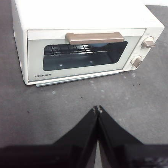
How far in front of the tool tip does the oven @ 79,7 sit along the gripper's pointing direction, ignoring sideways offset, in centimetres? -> 33.2
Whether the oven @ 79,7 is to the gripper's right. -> No
